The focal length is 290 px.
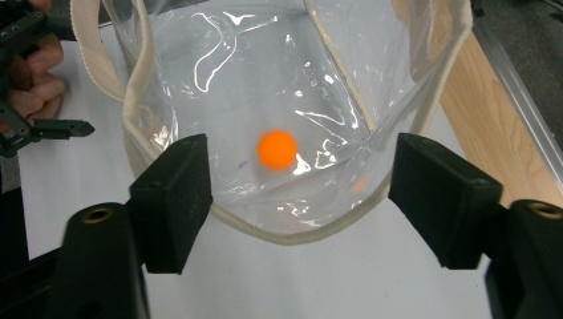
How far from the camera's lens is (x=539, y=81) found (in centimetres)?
118.2

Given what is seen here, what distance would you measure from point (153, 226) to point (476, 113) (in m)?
0.40

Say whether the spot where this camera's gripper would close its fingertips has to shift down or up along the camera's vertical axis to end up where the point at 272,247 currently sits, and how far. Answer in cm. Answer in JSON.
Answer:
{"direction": "down", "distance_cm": 8.5}

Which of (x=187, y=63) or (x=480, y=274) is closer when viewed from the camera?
(x=480, y=274)

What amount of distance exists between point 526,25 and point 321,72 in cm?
144.7

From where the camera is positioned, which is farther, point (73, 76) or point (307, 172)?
point (73, 76)

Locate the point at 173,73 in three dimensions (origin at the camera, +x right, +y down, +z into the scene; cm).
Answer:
(-13.0, -10.5, 34.8)

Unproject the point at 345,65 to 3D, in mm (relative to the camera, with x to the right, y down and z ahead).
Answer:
(78, -112, 341)

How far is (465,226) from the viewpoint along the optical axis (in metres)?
0.07

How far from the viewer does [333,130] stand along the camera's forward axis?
0.33m

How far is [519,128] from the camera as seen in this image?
0.35 metres

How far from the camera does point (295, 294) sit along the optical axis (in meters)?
0.30

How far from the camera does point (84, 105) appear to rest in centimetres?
34.2

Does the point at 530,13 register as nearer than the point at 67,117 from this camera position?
No

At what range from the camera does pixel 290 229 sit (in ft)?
1.02

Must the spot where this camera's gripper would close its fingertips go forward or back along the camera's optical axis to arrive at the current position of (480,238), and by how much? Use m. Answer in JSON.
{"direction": "back", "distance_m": 0.036}

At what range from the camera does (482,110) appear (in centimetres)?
35.8

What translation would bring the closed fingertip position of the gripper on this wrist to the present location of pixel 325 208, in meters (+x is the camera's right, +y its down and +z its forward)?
(0.041, 0.044, 0.202)

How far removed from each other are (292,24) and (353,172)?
0.652 ft

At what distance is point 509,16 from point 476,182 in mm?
1657

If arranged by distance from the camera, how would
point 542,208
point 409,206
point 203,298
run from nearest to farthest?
point 542,208 < point 409,206 < point 203,298

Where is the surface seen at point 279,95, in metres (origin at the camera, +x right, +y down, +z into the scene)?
(-0.001, -0.077, 0.340)

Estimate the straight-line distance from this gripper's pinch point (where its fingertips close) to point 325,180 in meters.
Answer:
0.21

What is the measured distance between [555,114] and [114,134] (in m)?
1.53

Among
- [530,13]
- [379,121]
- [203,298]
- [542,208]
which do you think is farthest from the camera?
[530,13]

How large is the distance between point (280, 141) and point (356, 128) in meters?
0.09

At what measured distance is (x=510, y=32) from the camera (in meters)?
1.24
